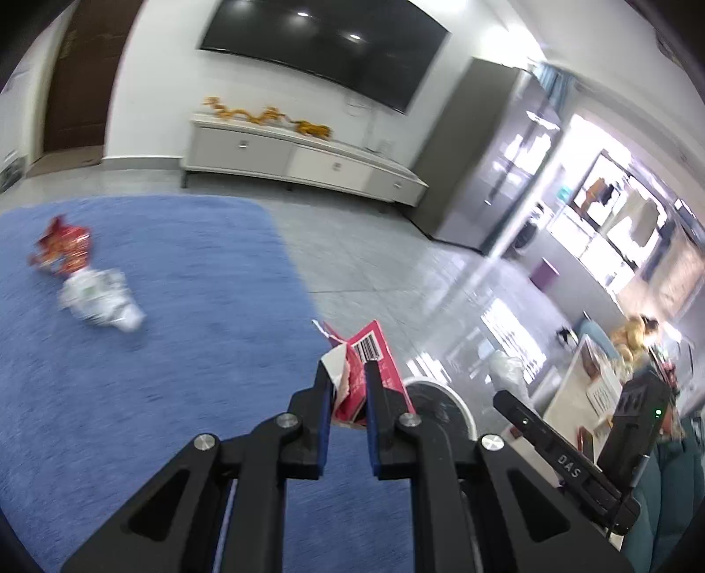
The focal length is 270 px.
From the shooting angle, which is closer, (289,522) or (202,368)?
(289,522)

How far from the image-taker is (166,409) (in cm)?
16.0

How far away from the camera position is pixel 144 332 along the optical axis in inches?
7.59

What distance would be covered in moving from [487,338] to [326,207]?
131.7cm

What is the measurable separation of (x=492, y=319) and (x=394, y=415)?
180.2cm

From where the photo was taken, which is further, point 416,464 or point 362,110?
point 362,110

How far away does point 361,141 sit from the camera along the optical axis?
184.4 centimetres

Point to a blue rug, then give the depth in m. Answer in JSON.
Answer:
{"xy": [176, 353], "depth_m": 0.197}

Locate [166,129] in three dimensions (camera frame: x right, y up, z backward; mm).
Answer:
(-1120, 1026, -1138)

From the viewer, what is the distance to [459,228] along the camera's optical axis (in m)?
2.170

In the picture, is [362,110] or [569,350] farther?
[569,350]

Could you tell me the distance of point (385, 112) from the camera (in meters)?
1.715

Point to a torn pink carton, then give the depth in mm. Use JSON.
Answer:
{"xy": [375, 353], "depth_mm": 125}

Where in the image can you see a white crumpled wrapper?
(102, 300)

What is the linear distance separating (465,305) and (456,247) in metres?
1.012

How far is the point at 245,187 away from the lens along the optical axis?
4.888 feet

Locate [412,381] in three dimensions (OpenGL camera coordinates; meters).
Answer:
(0.142, -0.188, -0.572)

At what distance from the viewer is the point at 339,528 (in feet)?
0.478

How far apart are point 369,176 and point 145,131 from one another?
158.7cm

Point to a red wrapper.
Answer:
(62,251)

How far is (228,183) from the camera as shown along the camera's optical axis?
4.736ft
